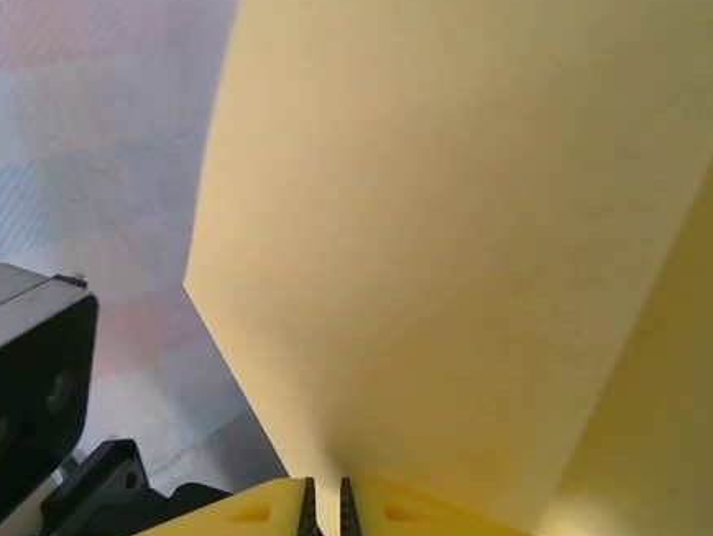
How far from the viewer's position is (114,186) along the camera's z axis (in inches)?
8.49

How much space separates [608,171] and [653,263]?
0.012 metres

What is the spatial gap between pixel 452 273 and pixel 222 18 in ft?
0.247

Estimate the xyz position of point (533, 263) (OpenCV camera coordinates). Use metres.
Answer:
(0.023, -0.001, 0.086)

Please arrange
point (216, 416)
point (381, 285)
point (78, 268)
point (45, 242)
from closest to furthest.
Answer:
point (381, 285) → point (216, 416) → point (78, 268) → point (45, 242)

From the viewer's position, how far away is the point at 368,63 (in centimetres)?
9.6

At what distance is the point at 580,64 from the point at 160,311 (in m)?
0.175

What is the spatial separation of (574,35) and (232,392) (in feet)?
0.473

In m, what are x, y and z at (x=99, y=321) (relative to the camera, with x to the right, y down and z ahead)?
(-0.118, 0.024, 0.289)

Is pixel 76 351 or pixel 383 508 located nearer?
pixel 383 508

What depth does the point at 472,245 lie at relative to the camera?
9.2 cm

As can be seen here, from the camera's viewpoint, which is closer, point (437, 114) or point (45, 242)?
point (437, 114)

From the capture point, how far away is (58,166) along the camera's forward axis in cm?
26.6

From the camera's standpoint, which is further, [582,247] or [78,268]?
[78,268]

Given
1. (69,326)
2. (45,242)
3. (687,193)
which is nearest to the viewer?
(687,193)

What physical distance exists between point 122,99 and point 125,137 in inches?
0.50

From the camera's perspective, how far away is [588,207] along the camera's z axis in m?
0.078

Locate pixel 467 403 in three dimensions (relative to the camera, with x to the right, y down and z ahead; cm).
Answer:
(1.7, 2.1, 10.0)

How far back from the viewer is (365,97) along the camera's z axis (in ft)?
0.322

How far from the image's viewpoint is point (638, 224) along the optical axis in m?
0.075

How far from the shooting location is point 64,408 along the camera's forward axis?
133 mm

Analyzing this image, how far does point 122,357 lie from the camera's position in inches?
10.83

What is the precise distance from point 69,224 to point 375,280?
219 mm
